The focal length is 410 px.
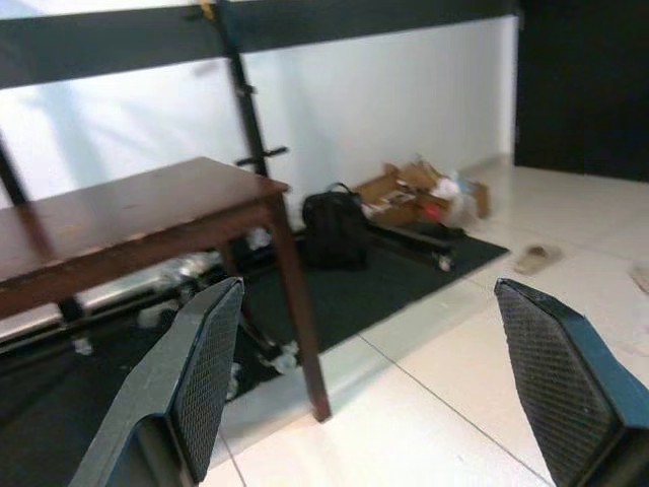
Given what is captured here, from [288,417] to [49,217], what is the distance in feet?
2.505

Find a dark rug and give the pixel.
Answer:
[406, 275]

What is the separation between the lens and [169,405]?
0.235ft

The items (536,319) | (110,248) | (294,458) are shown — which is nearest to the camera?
(536,319)

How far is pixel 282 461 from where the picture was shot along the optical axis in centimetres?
97.6

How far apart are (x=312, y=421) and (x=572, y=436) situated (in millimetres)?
1091

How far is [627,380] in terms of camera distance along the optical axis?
7.1 centimetres

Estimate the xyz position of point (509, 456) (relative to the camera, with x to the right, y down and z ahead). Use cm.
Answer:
(39.9, 47.5, 88.4)

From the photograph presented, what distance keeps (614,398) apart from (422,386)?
112.9 centimetres

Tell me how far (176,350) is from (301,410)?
1.128 m

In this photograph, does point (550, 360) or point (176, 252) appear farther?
point (176, 252)

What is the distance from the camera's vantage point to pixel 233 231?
81.7cm

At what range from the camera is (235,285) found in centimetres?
10.7

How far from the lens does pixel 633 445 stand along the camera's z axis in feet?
0.252

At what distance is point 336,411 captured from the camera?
1087mm

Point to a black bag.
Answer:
(332,228)

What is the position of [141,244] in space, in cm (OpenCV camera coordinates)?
(-32.2, 1.6, 73.2)

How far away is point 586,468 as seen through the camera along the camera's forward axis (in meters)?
0.074

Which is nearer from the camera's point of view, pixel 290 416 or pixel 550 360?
pixel 550 360
